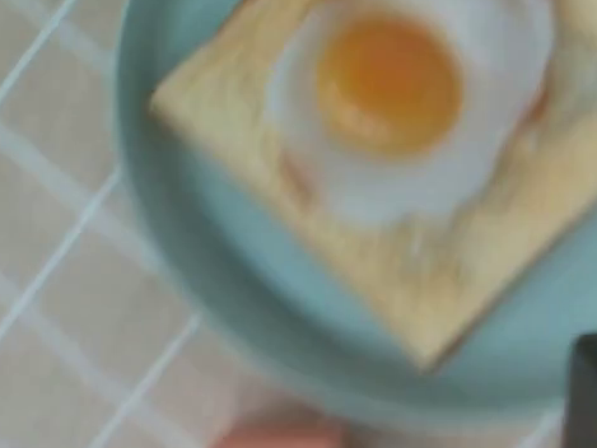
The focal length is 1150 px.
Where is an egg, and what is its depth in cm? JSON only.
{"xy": [405, 80], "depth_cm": 32.0}
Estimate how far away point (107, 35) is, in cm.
36.4
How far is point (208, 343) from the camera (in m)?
0.353
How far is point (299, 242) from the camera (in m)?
0.346
